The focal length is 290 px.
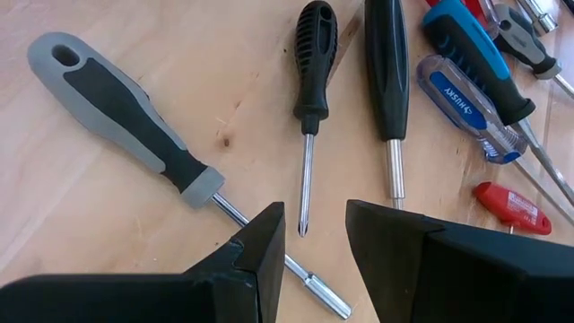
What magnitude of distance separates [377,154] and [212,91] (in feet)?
0.398

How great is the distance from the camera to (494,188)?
22.9 centimetres

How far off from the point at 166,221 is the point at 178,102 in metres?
0.066

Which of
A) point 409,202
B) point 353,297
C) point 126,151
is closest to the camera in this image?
point 126,151

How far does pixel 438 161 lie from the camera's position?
0.759ft

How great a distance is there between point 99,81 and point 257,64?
0.093 meters

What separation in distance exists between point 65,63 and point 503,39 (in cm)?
35.6

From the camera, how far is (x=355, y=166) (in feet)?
0.658

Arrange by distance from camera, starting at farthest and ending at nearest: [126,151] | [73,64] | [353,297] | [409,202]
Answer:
[409,202]
[353,297]
[126,151]
[73,64]

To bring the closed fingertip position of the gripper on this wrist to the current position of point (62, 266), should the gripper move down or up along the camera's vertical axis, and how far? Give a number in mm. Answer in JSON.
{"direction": "down", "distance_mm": 27}

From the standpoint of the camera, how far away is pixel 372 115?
8.52 inches

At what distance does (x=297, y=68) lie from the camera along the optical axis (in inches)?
7.88

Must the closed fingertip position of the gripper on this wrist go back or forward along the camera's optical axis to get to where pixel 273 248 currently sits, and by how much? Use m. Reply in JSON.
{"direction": "back", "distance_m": 0.029}

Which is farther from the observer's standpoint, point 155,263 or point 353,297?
point 353,297

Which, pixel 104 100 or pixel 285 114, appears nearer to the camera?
pixel 104 100

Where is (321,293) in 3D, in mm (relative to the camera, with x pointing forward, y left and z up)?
(167, -19, -75)

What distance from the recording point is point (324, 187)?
18.8 centimetres

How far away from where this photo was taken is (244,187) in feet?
0.553

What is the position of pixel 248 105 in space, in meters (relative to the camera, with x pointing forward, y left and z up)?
(0.181, 0.025, 0.037)

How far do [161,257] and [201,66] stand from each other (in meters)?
0.110

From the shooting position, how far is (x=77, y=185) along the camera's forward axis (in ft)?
0.454

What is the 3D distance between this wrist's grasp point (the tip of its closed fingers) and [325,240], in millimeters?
77

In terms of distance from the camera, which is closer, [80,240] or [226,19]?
[80,240]

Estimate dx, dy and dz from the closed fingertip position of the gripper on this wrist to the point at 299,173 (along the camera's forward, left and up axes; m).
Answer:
(0.074, 0.004, 0.013)

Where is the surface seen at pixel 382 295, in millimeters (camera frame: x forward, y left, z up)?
(77, -25, -35)

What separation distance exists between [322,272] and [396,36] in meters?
0.170

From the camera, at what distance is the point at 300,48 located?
188 millimetres
